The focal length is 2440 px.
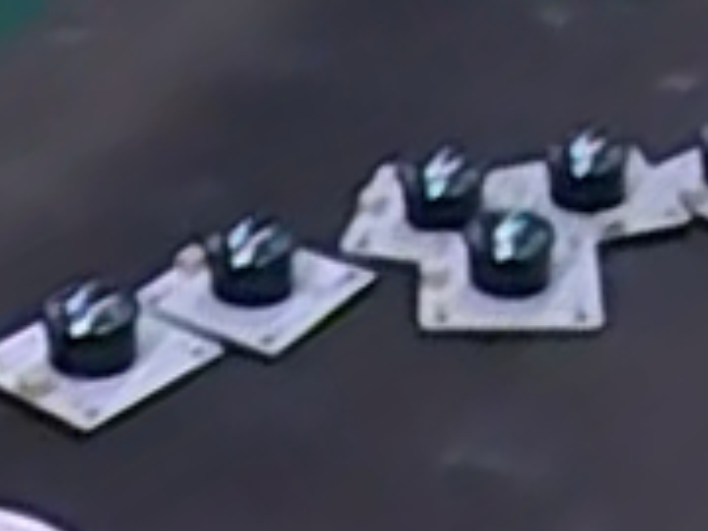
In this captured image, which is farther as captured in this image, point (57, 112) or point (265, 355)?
point (57, 112)

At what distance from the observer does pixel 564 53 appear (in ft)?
2.436

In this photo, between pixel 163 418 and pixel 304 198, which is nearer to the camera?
pixel 163 418

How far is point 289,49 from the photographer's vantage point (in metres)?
0.744

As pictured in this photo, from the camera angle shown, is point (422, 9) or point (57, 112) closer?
point (57, 112)

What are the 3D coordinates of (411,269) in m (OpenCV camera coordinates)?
(0.014, 0.001, 0.612)

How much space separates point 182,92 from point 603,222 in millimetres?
150

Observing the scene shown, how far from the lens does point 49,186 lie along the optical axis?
2.197ft

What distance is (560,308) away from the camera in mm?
597

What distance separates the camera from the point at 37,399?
1.850 ft

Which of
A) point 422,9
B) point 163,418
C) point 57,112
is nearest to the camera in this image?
point 163,418

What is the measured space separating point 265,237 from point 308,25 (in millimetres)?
179

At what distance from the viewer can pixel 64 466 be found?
0.550m

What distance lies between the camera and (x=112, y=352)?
57.3 cm

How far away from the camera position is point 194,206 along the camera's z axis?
657mm

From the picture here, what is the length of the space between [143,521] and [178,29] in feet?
0.837

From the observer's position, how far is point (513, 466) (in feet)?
1.799

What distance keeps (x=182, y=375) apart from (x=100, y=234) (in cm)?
8.7

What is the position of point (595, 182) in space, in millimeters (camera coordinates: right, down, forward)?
(63, -22, 636)

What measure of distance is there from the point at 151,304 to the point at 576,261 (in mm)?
106

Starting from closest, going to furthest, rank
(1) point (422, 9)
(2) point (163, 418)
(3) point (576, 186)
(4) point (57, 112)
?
(2) point (163, 418) < (3) point (576, 186) < (4) point (57, 112) < (1) point (422, 9)

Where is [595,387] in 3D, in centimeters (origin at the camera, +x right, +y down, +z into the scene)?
(5.7, 2.9, 57.5)

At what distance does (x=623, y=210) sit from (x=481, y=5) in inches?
6.49
